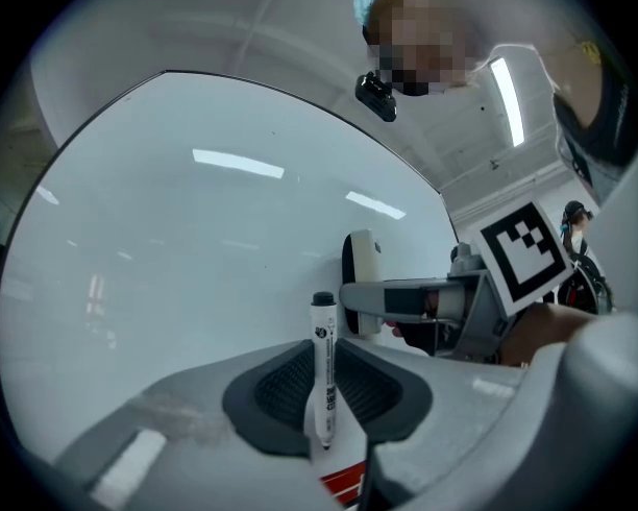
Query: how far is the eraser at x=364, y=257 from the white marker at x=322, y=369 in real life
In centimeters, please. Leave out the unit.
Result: 12.0
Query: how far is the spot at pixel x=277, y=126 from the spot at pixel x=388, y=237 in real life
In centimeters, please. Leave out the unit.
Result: 30.2
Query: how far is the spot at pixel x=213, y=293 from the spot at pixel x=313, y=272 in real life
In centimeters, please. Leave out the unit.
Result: 11.4
